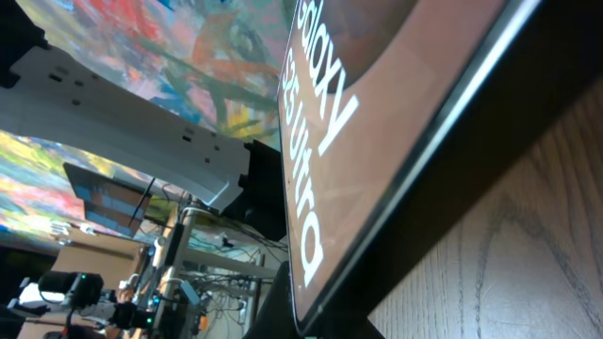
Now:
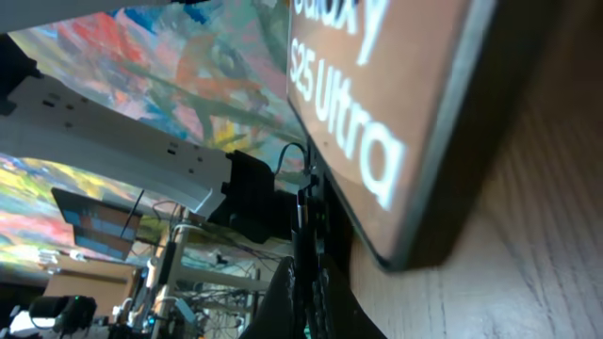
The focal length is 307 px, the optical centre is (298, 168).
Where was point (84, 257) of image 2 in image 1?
[94, 231]
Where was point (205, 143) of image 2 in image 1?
[219, 127]
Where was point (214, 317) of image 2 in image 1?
[217, 298]
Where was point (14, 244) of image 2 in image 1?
[27, 214]
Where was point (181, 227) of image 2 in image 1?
[189, 210]
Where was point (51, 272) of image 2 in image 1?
[62, 243]
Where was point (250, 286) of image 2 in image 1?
[254, 273]
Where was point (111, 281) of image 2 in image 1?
[119, 255]
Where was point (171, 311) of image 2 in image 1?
[175, 289]
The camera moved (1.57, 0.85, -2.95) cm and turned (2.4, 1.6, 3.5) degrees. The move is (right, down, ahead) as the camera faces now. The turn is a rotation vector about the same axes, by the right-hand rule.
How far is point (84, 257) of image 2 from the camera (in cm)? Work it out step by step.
Same point in image 1: (94, 231)
Lens distortion: small
Without the rotation = (94, 231) rotated by (-2.4, -1.6, -3.5) degrees = (84, 259)
Disparity in y = 259 - 257 = 2 px, too small to triangulate
Estimated depth: about 280.7 cm
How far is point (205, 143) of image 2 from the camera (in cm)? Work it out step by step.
Same point in image 1: (219, 127)
Lens distortion: small
Without the rotation = (219, 127) rotated by (-2.4, -1.6, -3.5) degrees = (208, 145)
Disparity in x = 208 - 205 = 3 px, too small to triangulate
Estimated depth: about 131.8 cm
